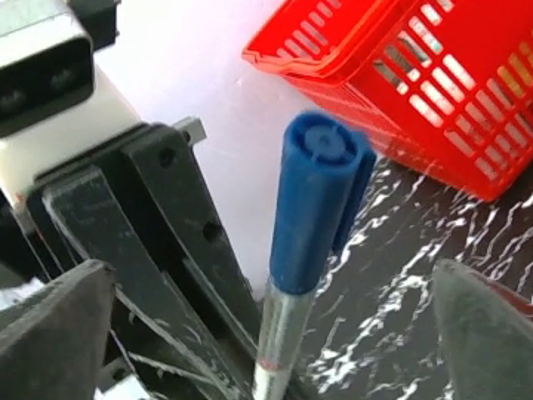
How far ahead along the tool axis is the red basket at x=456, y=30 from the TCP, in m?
0.35m ahead.
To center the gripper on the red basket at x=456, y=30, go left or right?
My answer: right.
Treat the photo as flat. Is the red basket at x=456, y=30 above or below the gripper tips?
In the photo, the red basket at x=456, y=30 is above the gripper tips.
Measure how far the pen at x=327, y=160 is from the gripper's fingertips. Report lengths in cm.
Looks like 7cm.
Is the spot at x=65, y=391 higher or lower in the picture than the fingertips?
The spot at x=65, y=391 is lower in the picture.
